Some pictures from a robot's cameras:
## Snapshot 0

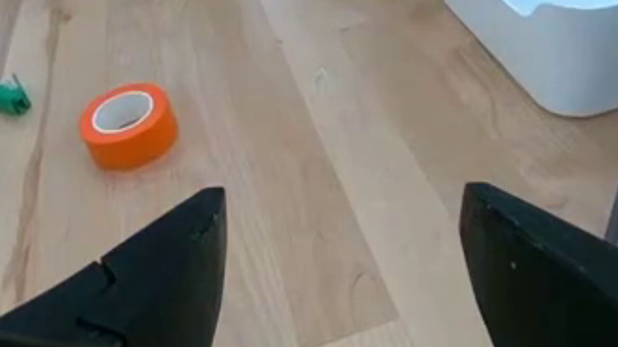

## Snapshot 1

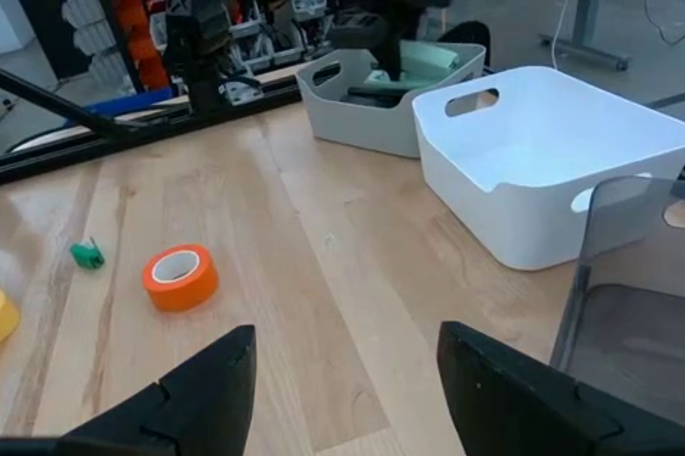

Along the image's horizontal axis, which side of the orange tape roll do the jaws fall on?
right
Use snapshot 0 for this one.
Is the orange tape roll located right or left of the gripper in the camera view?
left
